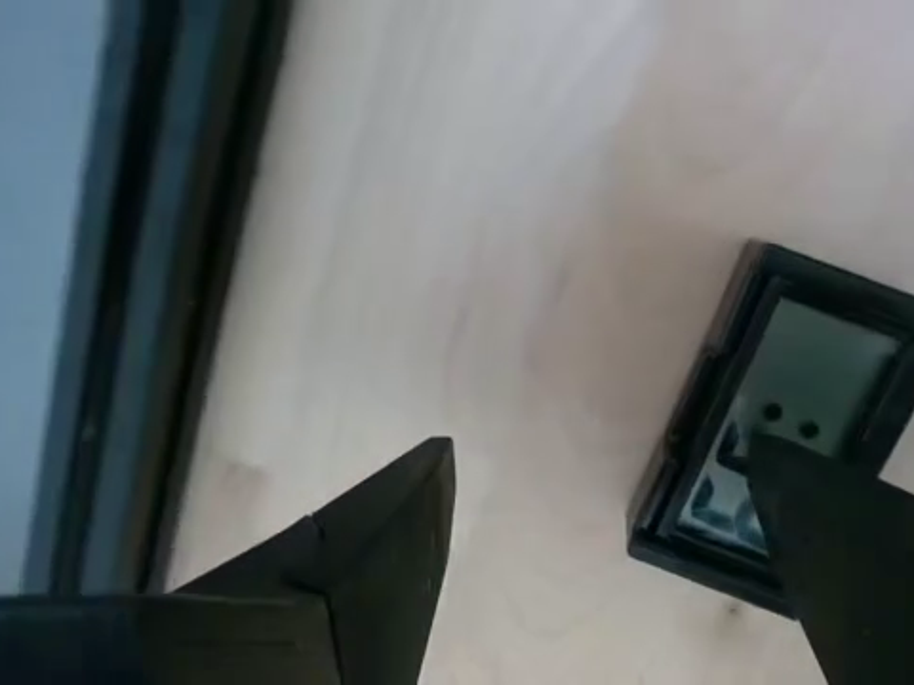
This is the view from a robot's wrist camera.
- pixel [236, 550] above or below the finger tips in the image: Below.
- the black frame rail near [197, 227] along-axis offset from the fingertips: 0.013 m.
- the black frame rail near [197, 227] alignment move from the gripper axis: 0.072 m to the left, 0.039 m up.
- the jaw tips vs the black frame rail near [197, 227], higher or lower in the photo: Lower.
